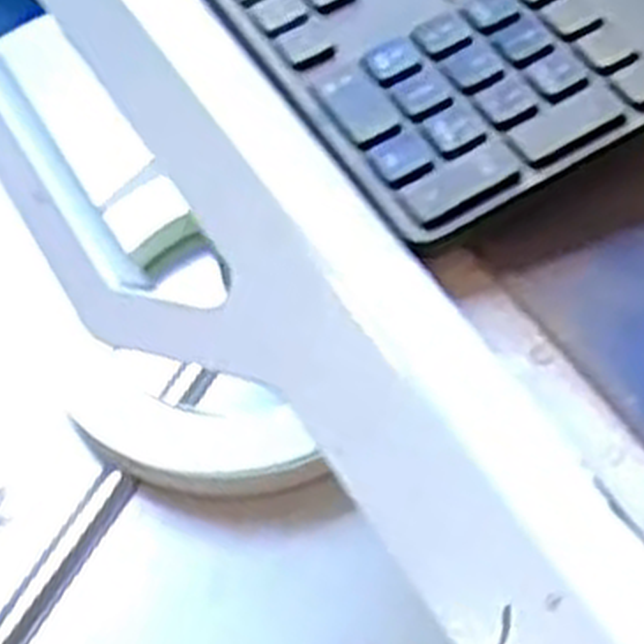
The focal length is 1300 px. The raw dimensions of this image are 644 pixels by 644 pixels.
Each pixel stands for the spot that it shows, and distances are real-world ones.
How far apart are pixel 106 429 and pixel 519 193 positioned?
17.57 inches

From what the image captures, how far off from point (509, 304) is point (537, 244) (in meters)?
0.025

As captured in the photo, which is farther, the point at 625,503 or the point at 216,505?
the point at 216,505

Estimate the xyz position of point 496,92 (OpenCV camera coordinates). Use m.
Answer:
(0.054, -0.071, 0.397)

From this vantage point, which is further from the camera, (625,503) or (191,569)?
(191,569)

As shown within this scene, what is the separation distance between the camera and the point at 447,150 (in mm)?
387

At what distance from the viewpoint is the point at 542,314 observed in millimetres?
368

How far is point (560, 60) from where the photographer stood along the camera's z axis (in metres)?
0.399

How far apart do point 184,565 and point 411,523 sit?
39.9cm

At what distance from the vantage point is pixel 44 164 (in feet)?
1.587

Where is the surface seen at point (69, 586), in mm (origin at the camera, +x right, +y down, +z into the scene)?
(-135, 143, 725)

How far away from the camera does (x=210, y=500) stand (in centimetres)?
74.3

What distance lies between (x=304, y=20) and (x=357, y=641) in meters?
0.360

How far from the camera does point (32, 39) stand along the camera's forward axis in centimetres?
52.4

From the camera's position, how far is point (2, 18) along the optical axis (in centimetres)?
52.9

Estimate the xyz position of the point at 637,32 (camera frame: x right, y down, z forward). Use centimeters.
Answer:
(10.0, -9.1, 40.0)

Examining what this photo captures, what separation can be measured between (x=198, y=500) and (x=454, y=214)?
0.407 metres

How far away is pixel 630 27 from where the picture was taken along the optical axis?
0.402 meters

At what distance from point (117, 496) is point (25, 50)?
30.6 cm

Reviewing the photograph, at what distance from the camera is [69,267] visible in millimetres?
455
